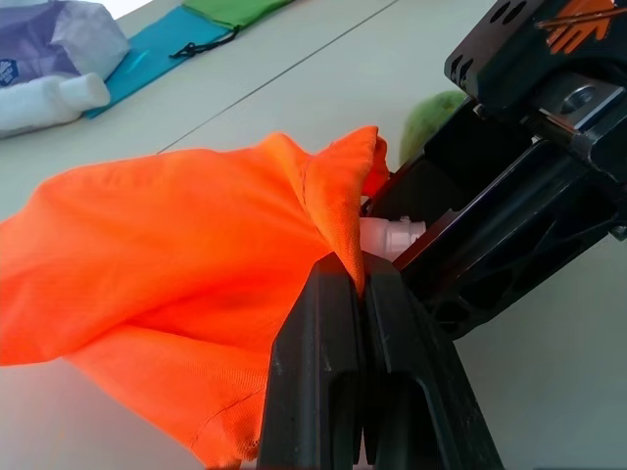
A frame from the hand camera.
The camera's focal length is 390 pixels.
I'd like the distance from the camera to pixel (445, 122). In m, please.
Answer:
0.115m.
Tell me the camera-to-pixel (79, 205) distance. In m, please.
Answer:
0.172m.
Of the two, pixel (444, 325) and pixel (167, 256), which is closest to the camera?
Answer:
Pixel (444, 325).
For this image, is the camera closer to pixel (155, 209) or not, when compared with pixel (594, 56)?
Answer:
No.
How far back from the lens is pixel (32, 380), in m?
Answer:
0.157m.
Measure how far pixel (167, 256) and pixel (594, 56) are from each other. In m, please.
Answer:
0.134m.
